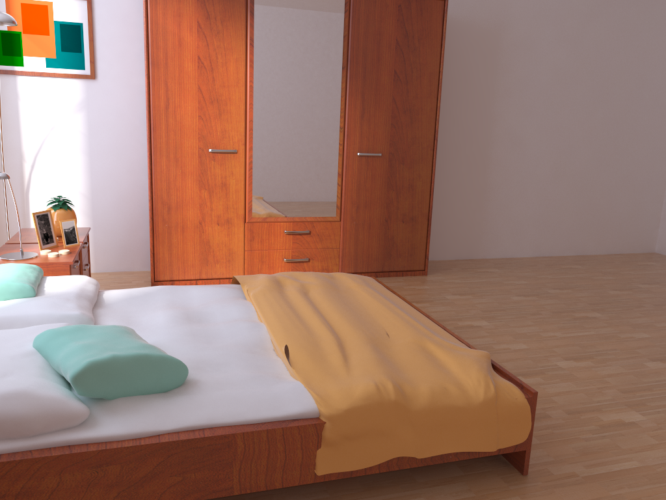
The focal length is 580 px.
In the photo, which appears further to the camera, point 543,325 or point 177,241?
point 177,241

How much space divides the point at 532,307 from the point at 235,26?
260cm

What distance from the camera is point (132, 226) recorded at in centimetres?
413

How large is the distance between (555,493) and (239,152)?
276 cm

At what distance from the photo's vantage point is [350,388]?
1704 millimetres

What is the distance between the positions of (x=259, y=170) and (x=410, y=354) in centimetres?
218

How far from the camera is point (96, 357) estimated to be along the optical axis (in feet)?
5.19

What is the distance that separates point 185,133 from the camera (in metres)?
3.66

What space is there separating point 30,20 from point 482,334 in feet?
11.1

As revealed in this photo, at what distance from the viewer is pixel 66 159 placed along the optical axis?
12.8ft

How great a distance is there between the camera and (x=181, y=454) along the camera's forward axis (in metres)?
1.51

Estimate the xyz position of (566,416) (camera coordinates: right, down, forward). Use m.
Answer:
(0.93, 0.66, 2.29)

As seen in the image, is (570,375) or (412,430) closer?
(412,430)

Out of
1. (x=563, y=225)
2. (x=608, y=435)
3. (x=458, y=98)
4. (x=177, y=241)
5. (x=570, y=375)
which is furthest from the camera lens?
(x=563, y=225)

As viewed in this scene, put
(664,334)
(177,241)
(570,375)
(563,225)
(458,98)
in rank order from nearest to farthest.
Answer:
(570,375) → (664,334) → (177,241) → (458,98) → (563,225)

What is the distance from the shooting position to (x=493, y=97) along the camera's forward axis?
4772 mm

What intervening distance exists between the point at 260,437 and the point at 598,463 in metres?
1.20

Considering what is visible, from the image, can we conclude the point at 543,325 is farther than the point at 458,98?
No

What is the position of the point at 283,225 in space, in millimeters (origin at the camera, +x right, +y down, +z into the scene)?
(-345, -169, 3994)

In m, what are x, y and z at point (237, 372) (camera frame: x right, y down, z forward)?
(-0.30, 0.39, 1.84)

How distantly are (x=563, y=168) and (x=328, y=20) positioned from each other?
2598 millimetres

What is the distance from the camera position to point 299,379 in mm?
1794

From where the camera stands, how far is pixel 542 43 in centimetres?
480
